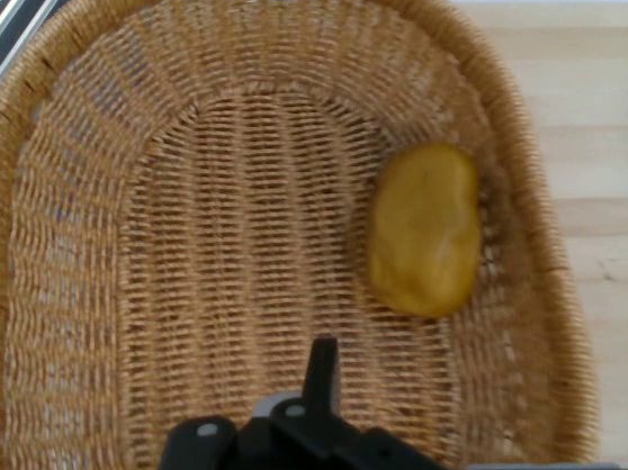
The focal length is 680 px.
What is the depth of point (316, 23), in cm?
40.0
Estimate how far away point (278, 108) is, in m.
0.407
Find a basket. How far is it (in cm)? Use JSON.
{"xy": [79, 252], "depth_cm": 36.1}
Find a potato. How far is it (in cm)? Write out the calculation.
Pixel: (427, 228)
Edge pixels: (419, 316), (430, 143)
Apparent size = √((430 − 419)² + (316 − 143)²) = 173 px
True size ≈ 8.8 cm
Depth = focal length × true size / apparent size = 680 × 8.8 / 173 = 34.6 cm
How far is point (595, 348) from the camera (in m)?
0.370
